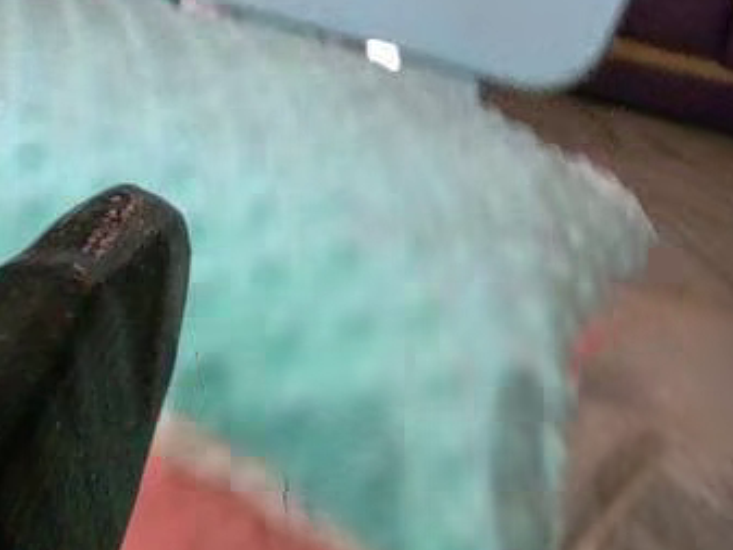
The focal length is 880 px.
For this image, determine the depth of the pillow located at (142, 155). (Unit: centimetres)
The camera is 25.6 centimetres from the pillow located at (142, 155).

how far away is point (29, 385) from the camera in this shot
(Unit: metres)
About 0.066 metres.

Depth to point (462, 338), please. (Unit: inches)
Looks like 9.1 inches.

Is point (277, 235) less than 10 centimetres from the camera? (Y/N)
N.

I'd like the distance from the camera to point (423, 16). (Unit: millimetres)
That's 438 millimetres.

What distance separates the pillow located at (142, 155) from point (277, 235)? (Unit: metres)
It comes to 0.049 metres.

